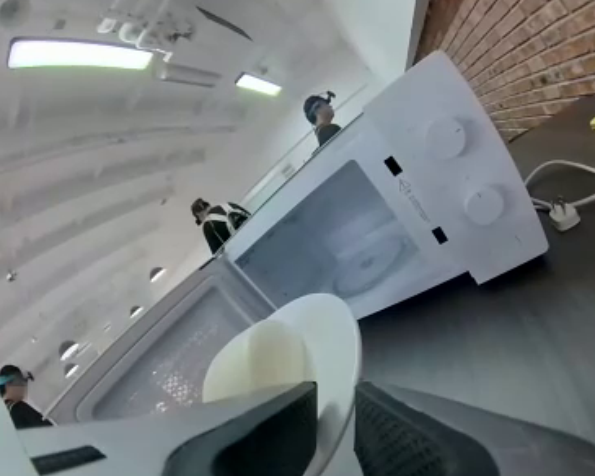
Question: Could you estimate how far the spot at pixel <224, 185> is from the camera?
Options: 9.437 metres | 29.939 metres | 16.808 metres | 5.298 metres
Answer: 5.298 metres

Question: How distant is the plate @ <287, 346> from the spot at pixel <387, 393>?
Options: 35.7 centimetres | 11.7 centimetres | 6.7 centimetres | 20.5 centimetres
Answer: 6.7 centimetres

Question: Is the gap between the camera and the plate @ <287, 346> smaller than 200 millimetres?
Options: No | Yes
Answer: Yes

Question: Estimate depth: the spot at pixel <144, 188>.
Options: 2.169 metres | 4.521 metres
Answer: 4.521 metres

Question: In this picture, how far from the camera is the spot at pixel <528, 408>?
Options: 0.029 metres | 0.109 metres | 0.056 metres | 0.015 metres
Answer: 0.109 metres

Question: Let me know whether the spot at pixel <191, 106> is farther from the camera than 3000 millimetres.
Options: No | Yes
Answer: Yes

